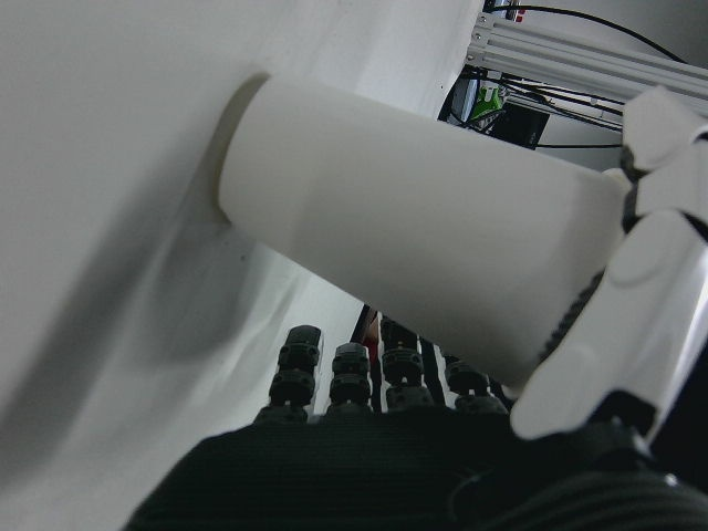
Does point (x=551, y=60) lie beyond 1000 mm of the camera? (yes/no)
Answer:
No
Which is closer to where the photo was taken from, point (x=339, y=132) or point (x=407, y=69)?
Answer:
Point (x=339, y=132)
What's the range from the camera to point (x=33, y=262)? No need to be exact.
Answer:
96 mm
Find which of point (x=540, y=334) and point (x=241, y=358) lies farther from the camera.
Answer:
Point (x=241, y=358)
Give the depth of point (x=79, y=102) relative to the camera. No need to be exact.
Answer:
92 mm
